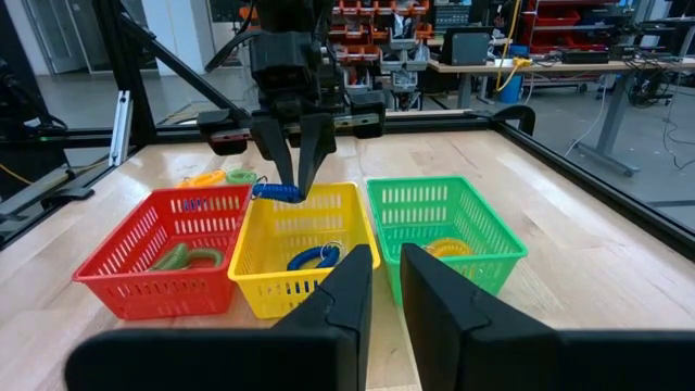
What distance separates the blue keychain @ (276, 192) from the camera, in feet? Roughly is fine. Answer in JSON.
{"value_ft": 1}
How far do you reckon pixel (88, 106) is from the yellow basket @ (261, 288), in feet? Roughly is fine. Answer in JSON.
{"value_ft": 13}
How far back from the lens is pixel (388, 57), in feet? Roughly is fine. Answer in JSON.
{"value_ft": 7}
